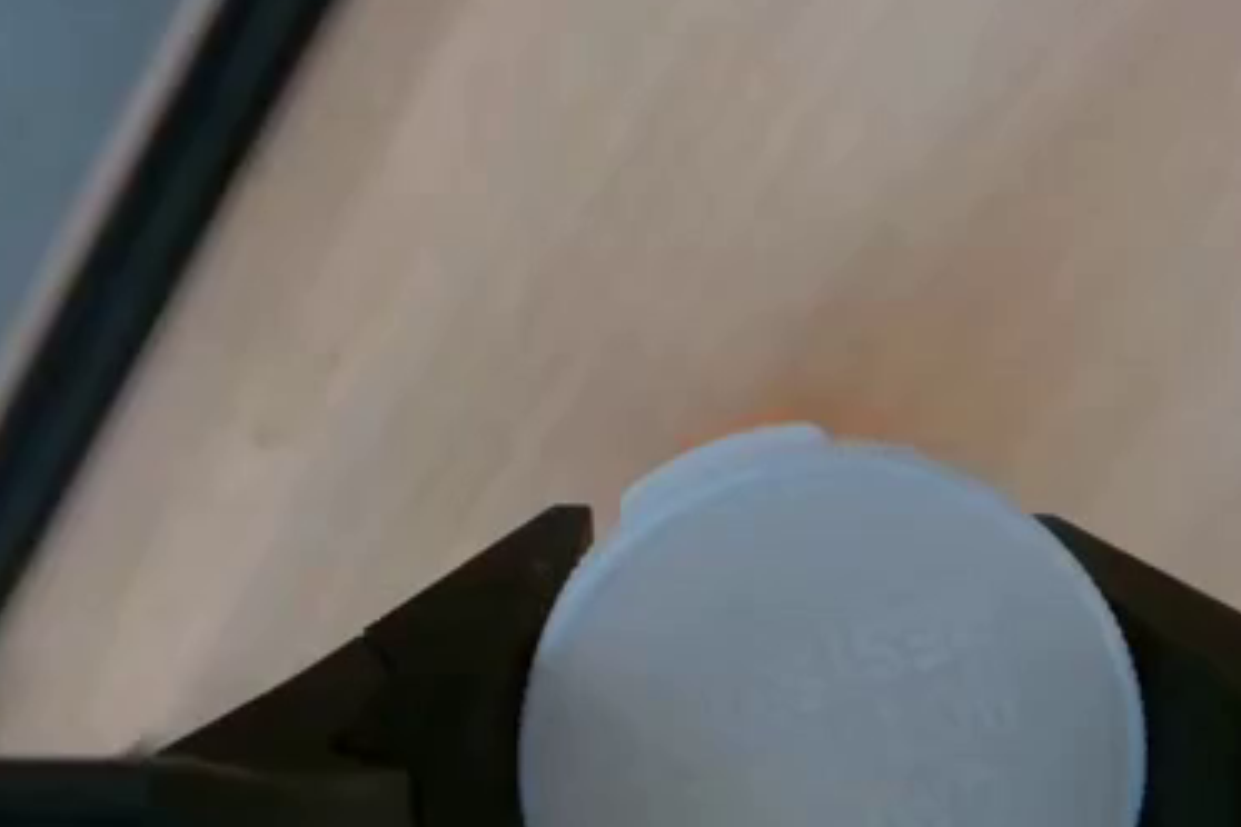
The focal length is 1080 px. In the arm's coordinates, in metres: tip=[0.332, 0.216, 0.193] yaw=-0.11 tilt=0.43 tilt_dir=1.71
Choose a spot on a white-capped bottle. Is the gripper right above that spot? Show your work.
White-capped bottle: at (839, 708)
Where the gripper would land: (810, 568)
Offset right in the picture ≈ 0.003 m
Offset up in the picture ≈ -0.006 m
Picture right, in the arm's axes = (cos(yaw), sin(yaw)) = (cos(-0.11), sin(-0.11)) = (0.994, -0.110)
Picture up, in the arm's axes = (-sin(yaw), cos(yaw)) = (0.110, 0.994)
Move = offset right × picture right + offset up × picture up = 0.003 × (0.994, -0.110) + (-0.006) × (0.110, 0.994) = (0.002, -0.006) m
Goal = tip + move = (0.332, 0.216) + (0.002, -0.006) = (0.334, 0.210) m
Distance to move = √(0.002² + (-0.006)²) = 0.006 m
Lined up (within 0.02 m)? 0.006 < 0.02, so yes
